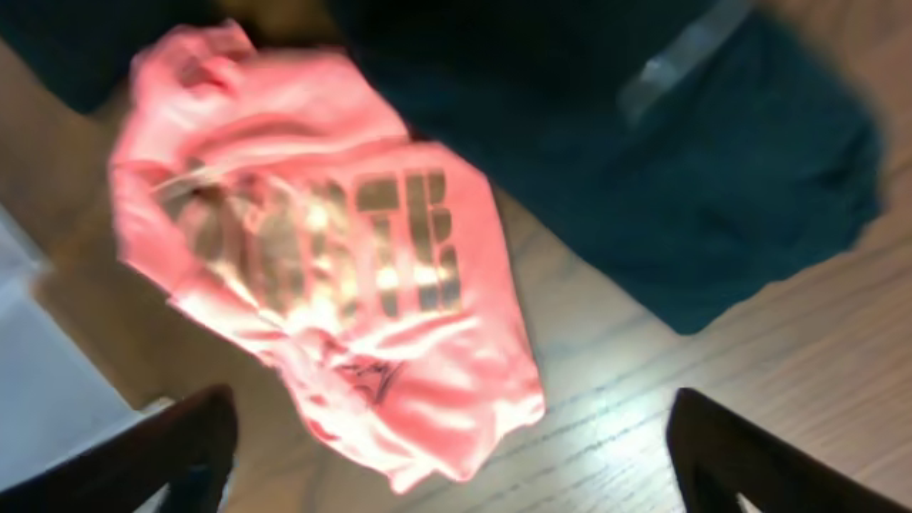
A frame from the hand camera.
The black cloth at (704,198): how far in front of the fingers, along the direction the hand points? Still 100 millimetres.
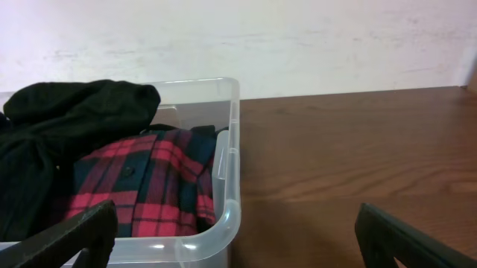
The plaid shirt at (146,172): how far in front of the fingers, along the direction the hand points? Still 113 millimetres.
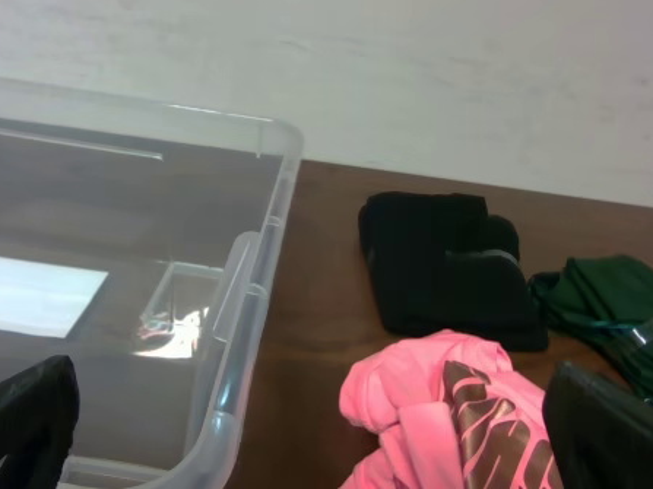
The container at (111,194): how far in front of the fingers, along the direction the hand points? Still 266 millimetres.
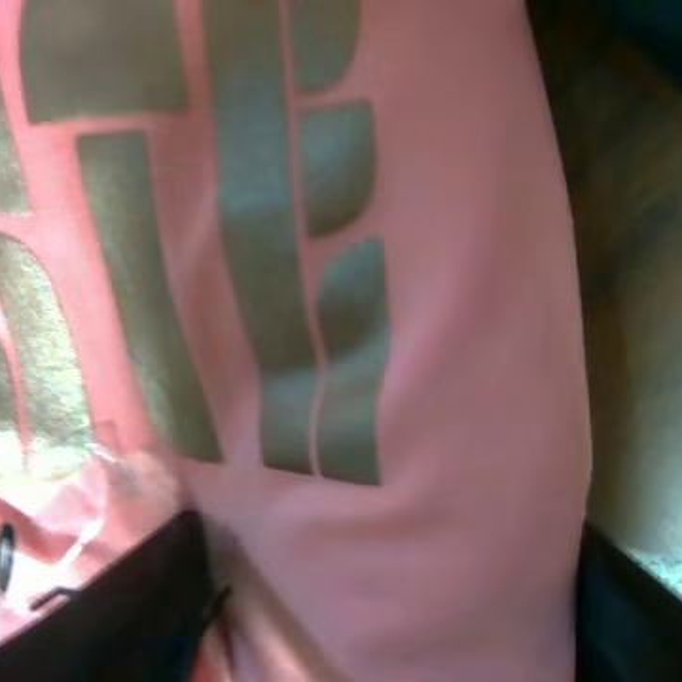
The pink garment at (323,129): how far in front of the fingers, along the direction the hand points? Still 7 millimetres.
